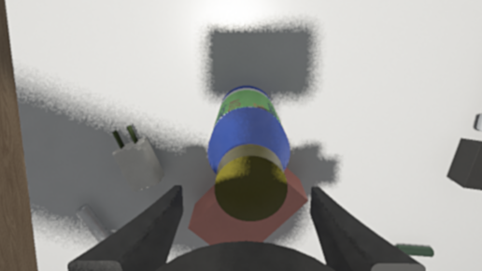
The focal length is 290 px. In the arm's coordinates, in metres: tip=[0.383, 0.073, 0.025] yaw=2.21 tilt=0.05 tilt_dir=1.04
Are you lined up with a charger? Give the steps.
Charger: at (137, 162)
Going straight down, the gripper lands at: (246, 191)
Error right in the picture: about -0.086 m
Error up in the picture: about -0.017 m, ignoring height (the point only appears above the landing spot because of the viewpoint)
Picture right, in the arm's axes = (cos(yaw), sin(yaw)) = (cos(2.21), sin(2.21)) = (-0.597, 0.803)
Picture up, in the arm's axes = (-sin(yaw), cos(yaw)) = (-0.803, -0.597)
Move = error right * picture right + error up * picture up = -0.086 * (-0.597, 0.803) + (-0.017) * (-0.803, -0.597) = (0.065, -0.059) m
New position = tip + move = (0.383, 0.073) + (0.065, -0.059) = (0.448, 0.014) m
Length of the move = sqrt(0.065^2 + (-0.059)^2) = 0.088 m
Lined up (within 0.02 m)? 0.088 >= 0.02, so no
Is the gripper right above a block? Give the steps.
Block: at (479, 164)
Going straight down, the gripper lands at: (246, 191)
Error right in the picture: about 0.191 m
Error up in the picture: about -0.019 m, ignoring height (the point only appears above the landing spot because of the viewpoint)
Picture right, in the arm's axes = (cos(yaw), sin(yaw)) = (cos(2.21), sin(2.21)) = (-0.597, 0.803)
Picture up, in the arm's axes = (-sin(yaw), cos(yaw)) = (-0.803, -0.597)
Move = error right * picture right + error up * picture up = 0.191 * (-0.597, 0.803) + (-0.019) * (-0.803, -0.597) = (-0.099, 0.165) m
New position = tip + move = (0.383, 0.073) + (-0.099, 0.165) = (0.284, 0.238) m
Length of the move = sqrt((-0.099)^2 + 0.165^2) = 0.192 m
Lined up (within 0.02 m)? 0.192 >= 0.02, so no
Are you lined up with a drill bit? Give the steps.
Drill bit: at (417, 250)
Going straight down, the gripper lands at: (246, 191)
Error right in the picture: about 0.164 m
Error up in the picture: about -0.113 m
Picture right, in the arm's axes = (cos(yaw), sin(yaw)) = (cos(2.21), sin(2.21)) = (-0.597, 0.803)
Picture up, in the arm's axes = (-sin(yaw), cos(yaw)) = (-0.803, -0.597)
Move = error right * picture right + error up * picture up = 0.164 * (-0.597, 0.803) + (-0.113) * (-0.803, -0.597) = (-0.007, 0.199) m
New position = tip + move = (0.383, 0.073) + (-0.007, 0.199) = (0.376, 0.272) m
Length of the move = sqrt((-0.007)^2 + 0.199^2) = 0.199 m
Lined up (within 0.02 m)? 0.199 >= 0.02, so no
